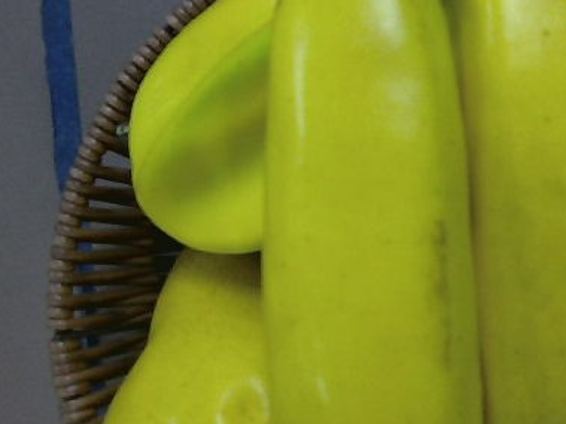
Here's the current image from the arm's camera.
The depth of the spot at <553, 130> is 12.3 cm.
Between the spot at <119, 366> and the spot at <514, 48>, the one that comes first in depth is the spot at <514, 48>.
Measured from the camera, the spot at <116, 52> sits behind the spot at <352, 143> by 12.2 cm.
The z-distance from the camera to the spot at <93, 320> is 20.5 cm.
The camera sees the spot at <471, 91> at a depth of 12.8 cm.
